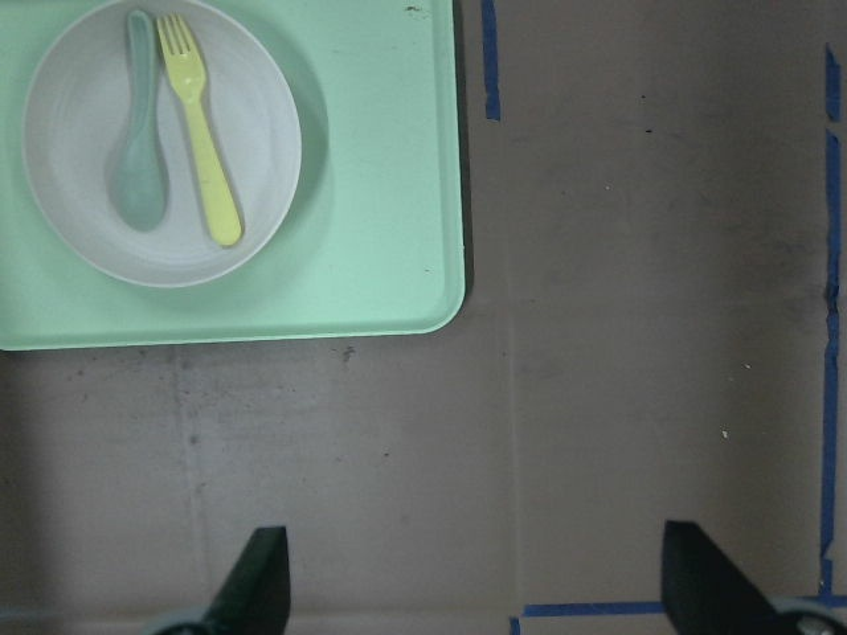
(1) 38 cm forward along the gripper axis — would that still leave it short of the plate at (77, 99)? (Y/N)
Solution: N
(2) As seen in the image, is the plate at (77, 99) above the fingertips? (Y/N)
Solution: Y
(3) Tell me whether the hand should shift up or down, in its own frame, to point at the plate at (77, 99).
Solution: up
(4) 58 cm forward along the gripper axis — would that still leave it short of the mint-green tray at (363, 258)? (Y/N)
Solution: N
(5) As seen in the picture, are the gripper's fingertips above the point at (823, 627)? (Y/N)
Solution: Y
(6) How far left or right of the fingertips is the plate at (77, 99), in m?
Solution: 0.263 m left
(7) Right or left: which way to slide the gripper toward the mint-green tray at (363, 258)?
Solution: left
